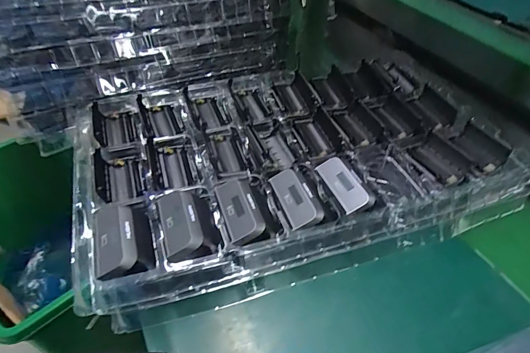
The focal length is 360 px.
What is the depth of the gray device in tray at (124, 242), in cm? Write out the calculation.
Edge pixels: (124, 205), (124, 276)
True size ≈ 6.6 cm
Size in pixels = 276 − 205 = 71 px
Depth = focal length × true size ÷ size in pixels = 360 × 6.6 ÷ 71 = 33.5 cm
